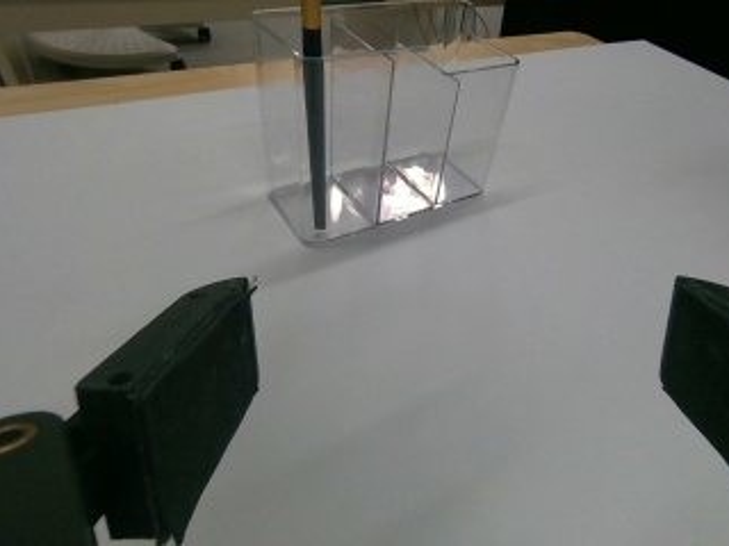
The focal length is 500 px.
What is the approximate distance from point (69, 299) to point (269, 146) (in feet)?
0.385

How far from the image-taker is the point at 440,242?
0.279 meters

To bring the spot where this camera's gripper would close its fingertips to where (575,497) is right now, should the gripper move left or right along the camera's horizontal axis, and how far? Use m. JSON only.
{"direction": "right", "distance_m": 0.058}

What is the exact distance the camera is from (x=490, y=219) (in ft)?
0.978

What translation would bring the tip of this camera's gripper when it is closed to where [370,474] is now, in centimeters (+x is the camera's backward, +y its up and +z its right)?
(-6.8, -6.6, -1.7)

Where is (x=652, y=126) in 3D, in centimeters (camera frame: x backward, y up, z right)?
(-41.2, 13.0, 25.3)

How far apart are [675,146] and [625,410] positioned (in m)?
0.286

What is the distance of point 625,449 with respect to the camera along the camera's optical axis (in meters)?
0.190

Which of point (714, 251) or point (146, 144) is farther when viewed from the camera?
point (146, 144)

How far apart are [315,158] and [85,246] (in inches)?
4.99

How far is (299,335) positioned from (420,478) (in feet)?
0.271

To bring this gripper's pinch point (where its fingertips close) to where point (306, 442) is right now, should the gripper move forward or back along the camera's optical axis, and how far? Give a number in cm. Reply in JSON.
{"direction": "forward", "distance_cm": 7.7}

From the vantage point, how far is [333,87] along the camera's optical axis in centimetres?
21.0

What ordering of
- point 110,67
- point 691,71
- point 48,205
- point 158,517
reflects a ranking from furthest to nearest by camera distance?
1. point 110,67
2. point 691,71
3. point 48,205
4. point 158,517

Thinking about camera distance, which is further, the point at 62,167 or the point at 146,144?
the point at 146,144

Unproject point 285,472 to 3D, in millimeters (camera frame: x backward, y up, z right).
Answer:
(-180, -71, -28)

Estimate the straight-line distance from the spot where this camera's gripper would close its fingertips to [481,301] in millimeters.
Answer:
140

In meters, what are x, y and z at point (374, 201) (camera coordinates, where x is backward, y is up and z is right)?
(-0.270, 0.039, 0.006)

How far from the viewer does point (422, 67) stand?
0.226 m

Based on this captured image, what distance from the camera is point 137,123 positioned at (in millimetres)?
349

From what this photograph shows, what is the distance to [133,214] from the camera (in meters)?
0.280

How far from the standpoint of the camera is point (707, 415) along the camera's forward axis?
79 mm

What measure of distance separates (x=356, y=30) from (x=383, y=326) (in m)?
0.160

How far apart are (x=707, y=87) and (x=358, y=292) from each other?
490 mm

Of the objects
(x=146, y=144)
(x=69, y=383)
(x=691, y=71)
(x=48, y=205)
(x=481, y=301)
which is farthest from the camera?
(x=691, y=71)

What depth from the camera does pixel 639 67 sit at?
51.7cm

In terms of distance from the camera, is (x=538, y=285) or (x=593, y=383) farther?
(x=538, y=285)
